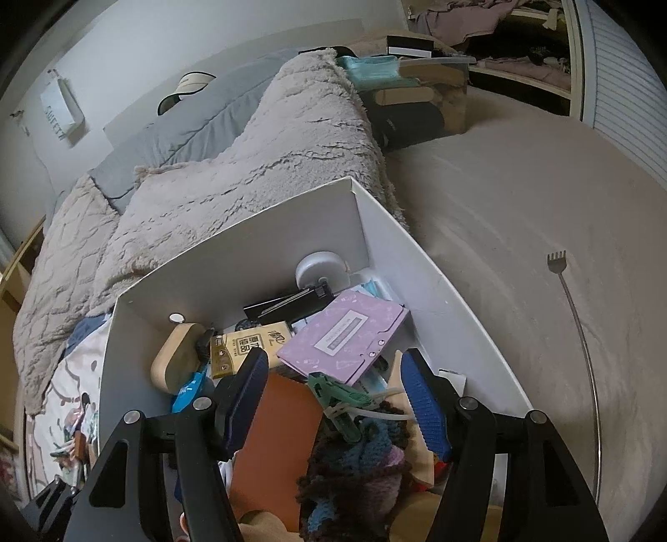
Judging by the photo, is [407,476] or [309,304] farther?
[309,304]

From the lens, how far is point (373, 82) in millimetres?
350

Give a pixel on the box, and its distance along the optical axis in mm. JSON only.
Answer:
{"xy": [459, 317], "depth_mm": 117}

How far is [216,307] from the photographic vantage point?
0.827ft

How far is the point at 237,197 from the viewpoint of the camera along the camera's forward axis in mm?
270

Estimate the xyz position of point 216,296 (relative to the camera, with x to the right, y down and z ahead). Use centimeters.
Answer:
(-12.3, 1.0, 24.3)

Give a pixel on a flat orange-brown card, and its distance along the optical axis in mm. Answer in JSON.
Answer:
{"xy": [275, 442], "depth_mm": 128}

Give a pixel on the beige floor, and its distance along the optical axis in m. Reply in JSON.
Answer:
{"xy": [521, 188], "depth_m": 0.307}

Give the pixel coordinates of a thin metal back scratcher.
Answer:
[584,334]

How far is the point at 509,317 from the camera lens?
8.37 inches

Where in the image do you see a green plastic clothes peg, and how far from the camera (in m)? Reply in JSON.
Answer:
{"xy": [338, 396], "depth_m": 0.135}

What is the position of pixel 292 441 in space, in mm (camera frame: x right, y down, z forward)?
(-25, 90, 128)

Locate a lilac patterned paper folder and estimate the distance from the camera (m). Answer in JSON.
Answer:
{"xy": [346, 338], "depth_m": 0.189}

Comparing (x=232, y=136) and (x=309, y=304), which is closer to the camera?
(x=309, y=304)

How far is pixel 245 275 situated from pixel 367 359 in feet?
0.463

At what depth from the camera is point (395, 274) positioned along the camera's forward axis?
7.84 inches

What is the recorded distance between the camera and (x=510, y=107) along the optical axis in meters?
0.499

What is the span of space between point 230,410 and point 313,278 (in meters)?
0.185

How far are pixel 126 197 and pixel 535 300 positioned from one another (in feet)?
3.028

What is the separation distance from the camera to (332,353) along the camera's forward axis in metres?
0.179

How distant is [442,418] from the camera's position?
67 millimetres

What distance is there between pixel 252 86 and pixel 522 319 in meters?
0.764

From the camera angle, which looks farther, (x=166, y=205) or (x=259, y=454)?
(x=166, y=205)
